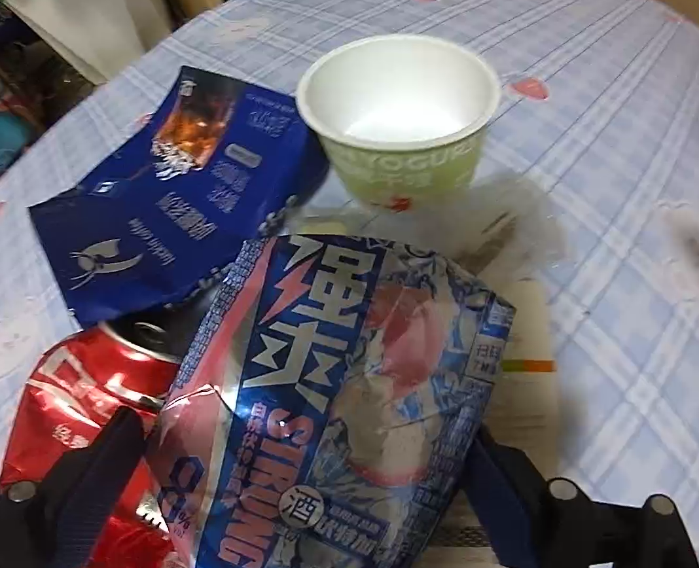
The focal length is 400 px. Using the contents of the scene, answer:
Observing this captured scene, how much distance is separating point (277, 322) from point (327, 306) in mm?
13

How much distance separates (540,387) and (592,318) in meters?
0.046

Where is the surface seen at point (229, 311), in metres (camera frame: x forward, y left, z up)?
(0.104, 0.032, -0.007)

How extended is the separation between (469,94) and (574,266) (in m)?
0.089

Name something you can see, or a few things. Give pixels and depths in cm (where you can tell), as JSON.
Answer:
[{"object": "blue foil pouch", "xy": [176, 195], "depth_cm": 19.6}, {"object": "green yogurt cup", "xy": [398, 123], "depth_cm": 19.8}, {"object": "crushed blue-and-pink drink can", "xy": [333, 417], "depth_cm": 9.3}, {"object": "checked tablecloth", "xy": [654, 188]}, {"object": "crushed red can", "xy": [78, 424], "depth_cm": 11.7}, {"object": "flat card", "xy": [529, 385], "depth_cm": 13.1}]

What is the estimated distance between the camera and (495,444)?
92mm

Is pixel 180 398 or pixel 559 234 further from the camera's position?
pixel 559 234

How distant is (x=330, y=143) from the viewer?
0.500 feet

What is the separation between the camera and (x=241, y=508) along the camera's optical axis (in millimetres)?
86

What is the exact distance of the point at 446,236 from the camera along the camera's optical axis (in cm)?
16.7

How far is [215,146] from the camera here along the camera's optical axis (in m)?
0.199

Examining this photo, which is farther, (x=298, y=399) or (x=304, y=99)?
(x=304, y=99)

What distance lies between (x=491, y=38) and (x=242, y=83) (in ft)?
0.636

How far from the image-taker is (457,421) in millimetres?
96

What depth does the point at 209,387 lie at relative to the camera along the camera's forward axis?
96mm

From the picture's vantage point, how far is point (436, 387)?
97mm

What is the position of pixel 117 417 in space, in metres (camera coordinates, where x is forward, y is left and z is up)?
(0.088, 0.059, -0.035)

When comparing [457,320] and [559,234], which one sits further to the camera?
[559,234]
